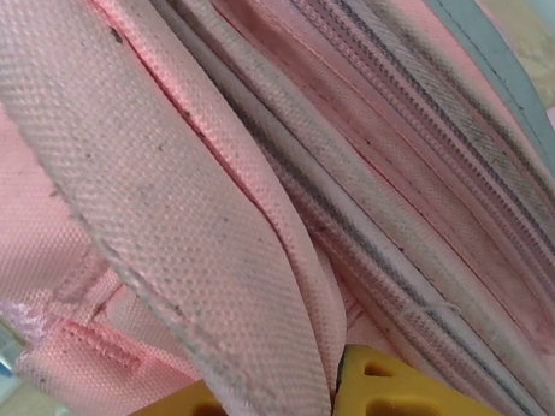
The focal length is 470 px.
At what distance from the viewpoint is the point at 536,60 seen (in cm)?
43.3

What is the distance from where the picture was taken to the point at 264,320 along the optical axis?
0.065 meters

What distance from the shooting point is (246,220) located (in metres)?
0.068

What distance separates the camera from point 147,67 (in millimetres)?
68

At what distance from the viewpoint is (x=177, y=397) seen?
0.242 ft

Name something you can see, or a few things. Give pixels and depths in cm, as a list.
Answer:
- backpack (235, 278): 6.4 cm

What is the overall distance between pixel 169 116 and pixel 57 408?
27.1 centimetres

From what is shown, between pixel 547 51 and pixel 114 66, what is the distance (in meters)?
0.496

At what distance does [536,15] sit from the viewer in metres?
0.453

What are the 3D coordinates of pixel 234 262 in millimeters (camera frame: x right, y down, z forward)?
(-6, 7, 65)

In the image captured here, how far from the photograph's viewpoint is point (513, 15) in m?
0.443

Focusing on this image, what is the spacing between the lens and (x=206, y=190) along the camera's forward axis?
0.065 meters

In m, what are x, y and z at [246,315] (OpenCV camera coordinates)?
(-0.004, 0.014, 0.063)
